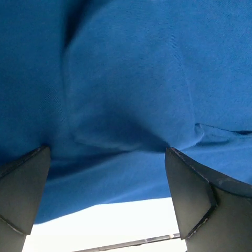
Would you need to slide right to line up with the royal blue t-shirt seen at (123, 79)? Yes.
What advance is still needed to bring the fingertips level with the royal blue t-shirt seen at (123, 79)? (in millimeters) Approximately 23 millimeters.
